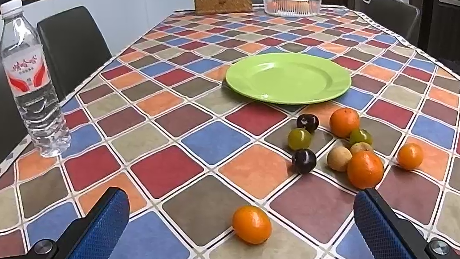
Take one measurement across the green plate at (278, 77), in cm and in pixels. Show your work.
Physical size ≈ 21.4 cm
Edge pixels: (226, 76), (351, 81)
Apparent size = √((351 − 226)² + (81 − 76)²) = 125 px
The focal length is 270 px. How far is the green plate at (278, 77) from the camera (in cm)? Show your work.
Distance = focal length × physical size / apparent size = 270 × 21.4 / 125 = 46.2 cm
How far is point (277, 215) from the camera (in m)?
0.24
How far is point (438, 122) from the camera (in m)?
0.35
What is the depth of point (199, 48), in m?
0.69
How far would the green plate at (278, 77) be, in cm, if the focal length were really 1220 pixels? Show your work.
Distance = focal length × physical size / apparent size = 1220 × 21.4 / 125 = 208.9 cm
